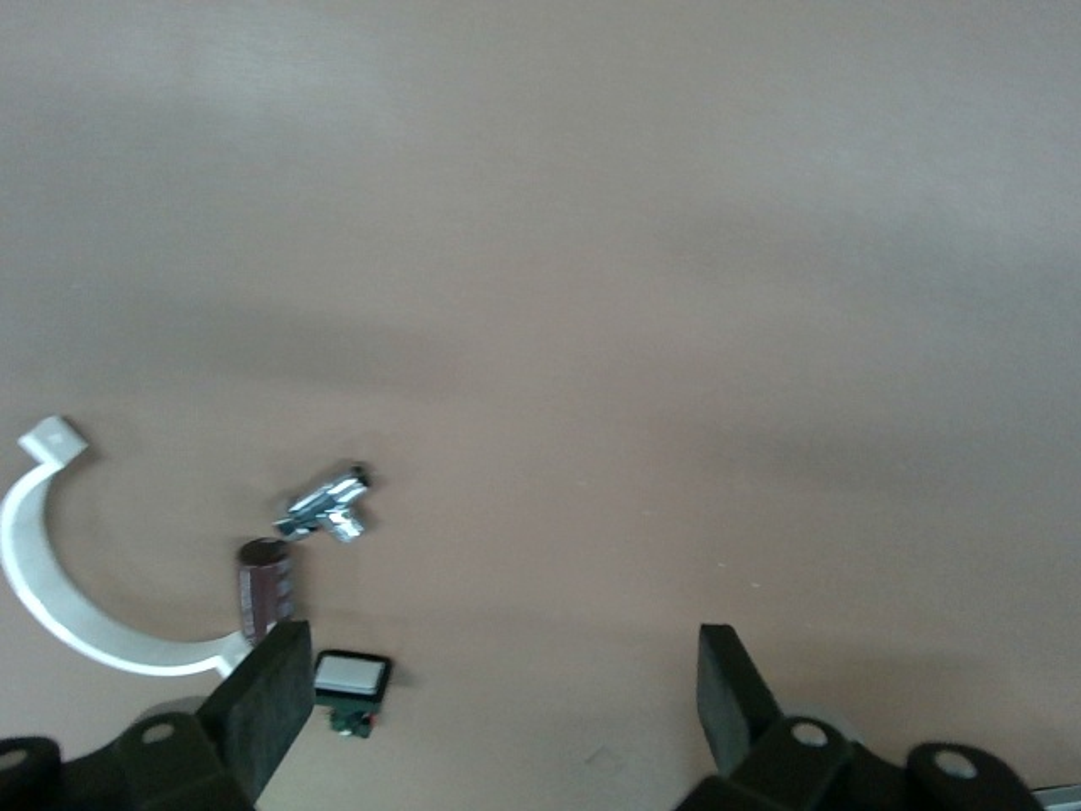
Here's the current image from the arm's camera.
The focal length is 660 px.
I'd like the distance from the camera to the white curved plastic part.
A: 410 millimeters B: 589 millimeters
A: 410 millimeters
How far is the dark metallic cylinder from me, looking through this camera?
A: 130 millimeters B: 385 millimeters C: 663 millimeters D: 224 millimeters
B: 385 millimeters
